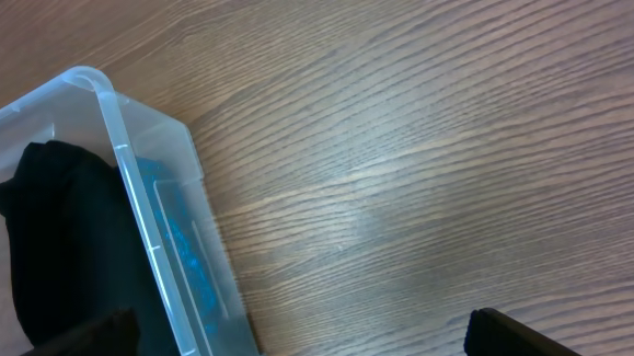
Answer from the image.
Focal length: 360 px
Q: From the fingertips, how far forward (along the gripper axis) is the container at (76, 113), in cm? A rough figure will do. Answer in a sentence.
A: The approach depth from the fingertips to the container at (76, 113) is about 25 cm.
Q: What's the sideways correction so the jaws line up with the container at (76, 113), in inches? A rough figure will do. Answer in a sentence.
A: To be in line with the container at (76, 113), the fingertips should slide 8 in to the left.
